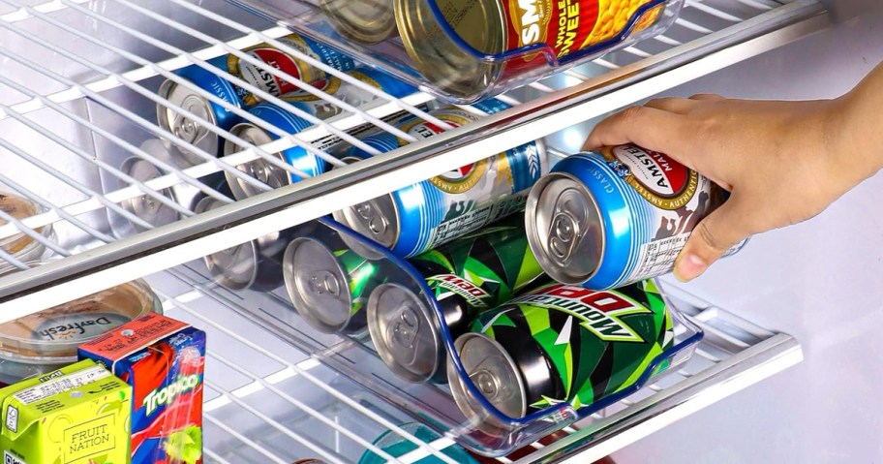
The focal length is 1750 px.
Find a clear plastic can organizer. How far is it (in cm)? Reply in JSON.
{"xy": [483, 347], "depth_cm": 94.3}
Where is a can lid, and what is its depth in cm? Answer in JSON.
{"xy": [564, 228], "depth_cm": 91.3}
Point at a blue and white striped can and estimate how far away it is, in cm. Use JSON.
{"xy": [616, 215], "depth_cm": 86.9}
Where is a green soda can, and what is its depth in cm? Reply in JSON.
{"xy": [560, 348], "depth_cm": 92.7}
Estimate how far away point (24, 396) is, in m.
0.761
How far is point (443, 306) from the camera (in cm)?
95.5
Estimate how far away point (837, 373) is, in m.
1.034
